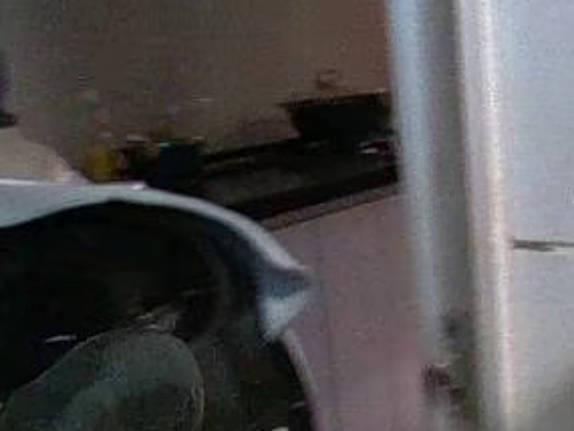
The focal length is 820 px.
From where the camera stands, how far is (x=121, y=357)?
0.283ft

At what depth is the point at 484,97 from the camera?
14.64 inches

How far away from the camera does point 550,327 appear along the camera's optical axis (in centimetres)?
37.8

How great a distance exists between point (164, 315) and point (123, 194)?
0.08m

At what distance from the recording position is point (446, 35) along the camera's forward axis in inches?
14.86

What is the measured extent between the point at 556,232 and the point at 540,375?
7.3cm

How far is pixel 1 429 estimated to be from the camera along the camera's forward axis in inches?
2.94

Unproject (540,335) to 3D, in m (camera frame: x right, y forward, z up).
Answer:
(0.123, 0.383, -0.058)

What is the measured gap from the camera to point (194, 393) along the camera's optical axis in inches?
3.97

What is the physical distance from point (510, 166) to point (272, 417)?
160mm

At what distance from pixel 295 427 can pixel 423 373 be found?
77 mm

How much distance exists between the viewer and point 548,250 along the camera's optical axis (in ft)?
1.22

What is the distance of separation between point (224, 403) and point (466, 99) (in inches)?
6.82

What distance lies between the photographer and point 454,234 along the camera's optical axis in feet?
1.29

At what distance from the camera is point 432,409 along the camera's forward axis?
1.398 feet

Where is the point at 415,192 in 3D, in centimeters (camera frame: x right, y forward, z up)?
(6.4, 40.0, 1.1)

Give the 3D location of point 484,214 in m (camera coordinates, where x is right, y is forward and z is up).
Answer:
(0.094, 0.382, 0.000)

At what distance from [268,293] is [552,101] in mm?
155
